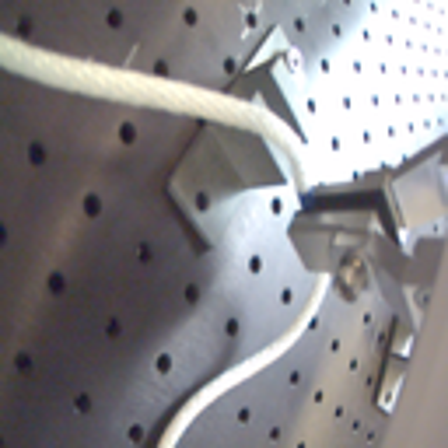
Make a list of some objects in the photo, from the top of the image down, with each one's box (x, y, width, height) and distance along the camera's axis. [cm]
perforated metal board: [0, 0, 448, 448], 12.9 cm
metal bracket: [168, 28, 133, 217], 15.3 cm
white rope: [0, 32, 304, 160], 9.3 cm
white rope: [158, 273, 171, 175], 15.0 cm
metal bracket: [374, 318, 39, 95], 24.5 cm

